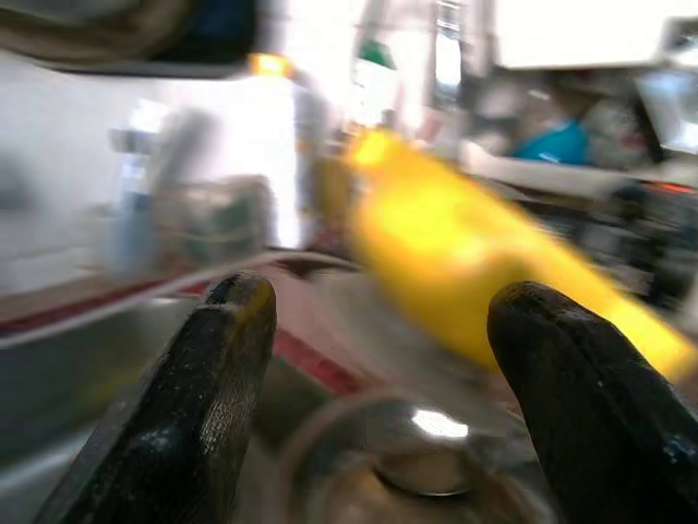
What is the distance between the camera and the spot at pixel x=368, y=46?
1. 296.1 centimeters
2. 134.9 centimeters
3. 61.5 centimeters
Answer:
3
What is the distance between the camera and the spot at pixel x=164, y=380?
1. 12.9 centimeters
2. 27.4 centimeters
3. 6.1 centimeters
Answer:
3
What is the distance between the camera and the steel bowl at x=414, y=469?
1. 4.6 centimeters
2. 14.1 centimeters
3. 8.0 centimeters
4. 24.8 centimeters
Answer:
4
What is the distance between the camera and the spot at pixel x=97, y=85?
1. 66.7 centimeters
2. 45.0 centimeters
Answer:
2
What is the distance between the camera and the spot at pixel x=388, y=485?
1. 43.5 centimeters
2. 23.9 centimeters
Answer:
2
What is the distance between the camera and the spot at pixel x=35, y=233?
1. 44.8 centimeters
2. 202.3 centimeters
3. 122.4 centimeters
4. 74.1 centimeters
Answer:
1
